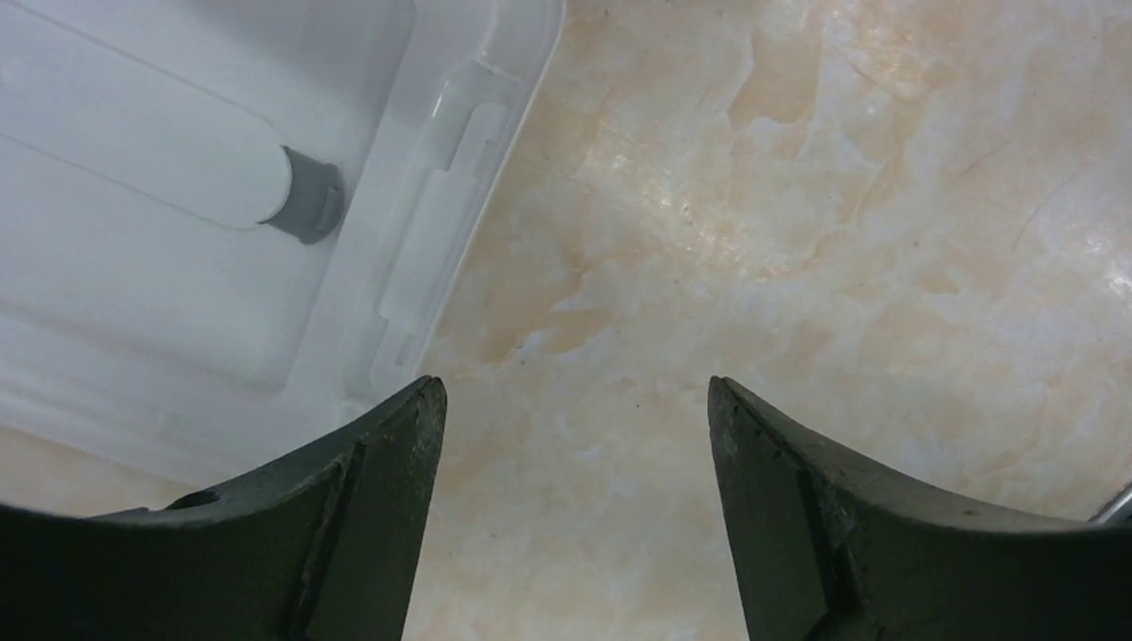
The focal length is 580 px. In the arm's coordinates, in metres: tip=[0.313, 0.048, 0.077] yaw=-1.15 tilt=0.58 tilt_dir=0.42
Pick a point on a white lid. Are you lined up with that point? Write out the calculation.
White lid: pixel (202, 200)
Spot straight below the gripper: (575, 320)
Offset right in the image ≈ -0.125 m
Offset up in the image ≈ 0.044 m
Image right, in the arm's axes = (cos(yaw), sin(yaw)) = (cos(-1.15), sin(-1.15)) = (0.408, -0.913)
Image up, in the arm's axes = (-sin(yaw), cos(yaw)) = (0.913, 0.408)
Move = offset right × image right + offset up × image up = -0.125 × (0.408, -0.913) + 0.044 × (0.913, 0.408) = (-0.011, 0.132) m
New position = tip + move = (0.313, 0.048) + (-0.011, 0.132) = (0.302, 0.180) m
Distance to move = √((-0.011)² + 0.132²) = 0.132 m
Lined up (within 0.02 m)? 0.132 ≥ 0.02, so no
